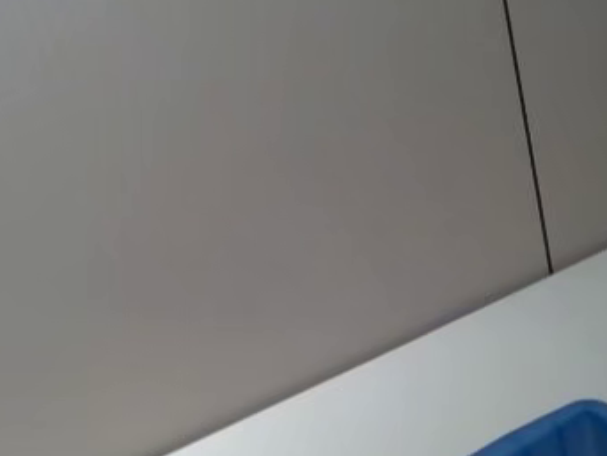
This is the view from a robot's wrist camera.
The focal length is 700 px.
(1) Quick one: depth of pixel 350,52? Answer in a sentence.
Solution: The distance between the camera and pixel 350,52 comes out to 22 inches.
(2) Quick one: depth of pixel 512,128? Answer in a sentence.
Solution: The distance between the camera and pixel 512,128 comes out to 25 inches.
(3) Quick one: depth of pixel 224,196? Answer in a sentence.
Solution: The distance between the camera and pixel 224,196 comes out to 22 inches.
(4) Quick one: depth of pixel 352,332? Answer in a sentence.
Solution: The distance between the camera and pixel 352,332 comes out to 24 inches.
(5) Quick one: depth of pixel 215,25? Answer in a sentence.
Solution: The distance between the camera and pixel 215,25 comes out to 21 inches.
